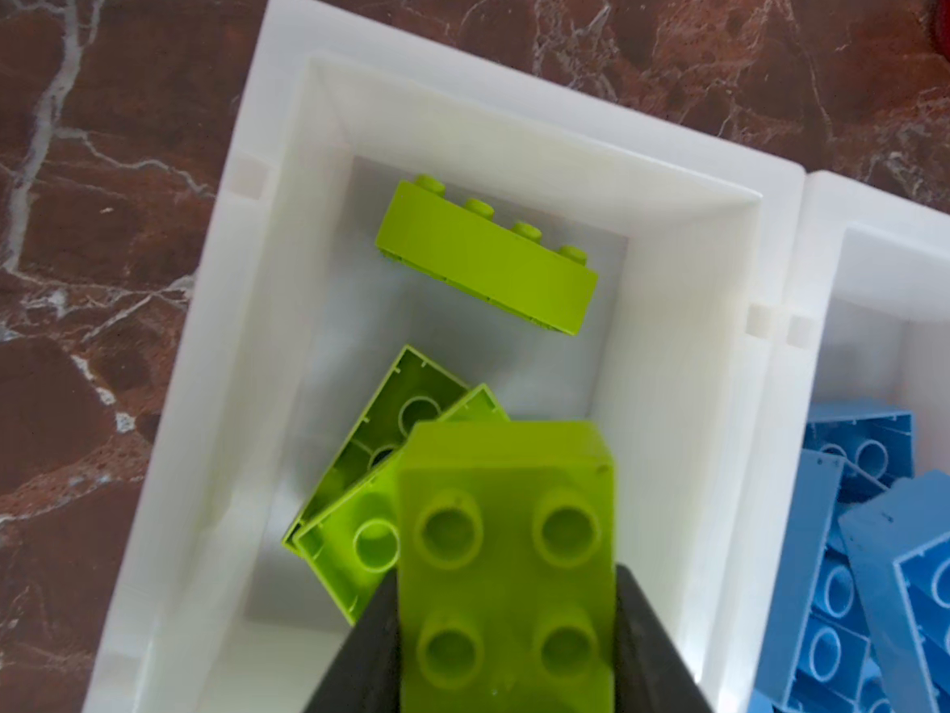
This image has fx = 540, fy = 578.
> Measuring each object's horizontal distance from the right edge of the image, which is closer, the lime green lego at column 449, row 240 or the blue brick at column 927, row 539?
the blue brick
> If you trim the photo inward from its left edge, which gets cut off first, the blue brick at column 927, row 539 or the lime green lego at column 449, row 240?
the lime green lego
